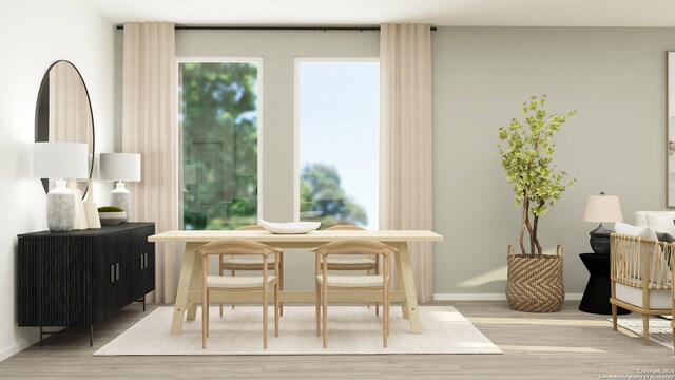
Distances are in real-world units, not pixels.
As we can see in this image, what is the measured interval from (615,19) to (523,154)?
1.84 meters

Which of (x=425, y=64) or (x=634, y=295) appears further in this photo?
(x=425, y=64)

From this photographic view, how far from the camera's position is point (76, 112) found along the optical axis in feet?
18.6

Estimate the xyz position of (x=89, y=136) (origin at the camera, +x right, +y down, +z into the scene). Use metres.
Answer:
(-2.29, -0.49, 5.96)

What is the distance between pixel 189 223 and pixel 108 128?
1286 millimetres

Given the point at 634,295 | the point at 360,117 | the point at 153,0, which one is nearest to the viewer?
the point at 634,295

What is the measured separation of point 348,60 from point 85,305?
3.73m

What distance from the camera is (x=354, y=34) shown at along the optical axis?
692 centimetres

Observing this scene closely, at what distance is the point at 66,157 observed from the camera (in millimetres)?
4754

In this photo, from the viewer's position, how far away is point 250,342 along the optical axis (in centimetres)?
486

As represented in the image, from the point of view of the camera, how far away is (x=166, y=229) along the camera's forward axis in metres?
6.73

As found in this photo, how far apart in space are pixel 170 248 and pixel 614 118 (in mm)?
4901

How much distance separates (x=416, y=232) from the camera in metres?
5.45

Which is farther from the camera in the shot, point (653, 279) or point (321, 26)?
point (321, 26)

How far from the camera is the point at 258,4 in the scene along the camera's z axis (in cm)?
610

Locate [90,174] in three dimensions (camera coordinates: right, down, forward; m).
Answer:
(-2.28, -0.14, 5.97)

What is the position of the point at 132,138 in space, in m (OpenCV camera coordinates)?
(-2.13, -0.53, 6.73)

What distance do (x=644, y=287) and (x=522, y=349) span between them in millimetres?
1021

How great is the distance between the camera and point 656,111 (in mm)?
6934

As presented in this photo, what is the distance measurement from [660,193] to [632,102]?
102 centimetres

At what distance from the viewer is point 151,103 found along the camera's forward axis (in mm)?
6750

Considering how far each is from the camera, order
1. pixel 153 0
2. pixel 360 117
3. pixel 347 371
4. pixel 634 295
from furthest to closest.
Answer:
pixel 360 117, pixel 153 0, pixel 634 295, pixel 347 371
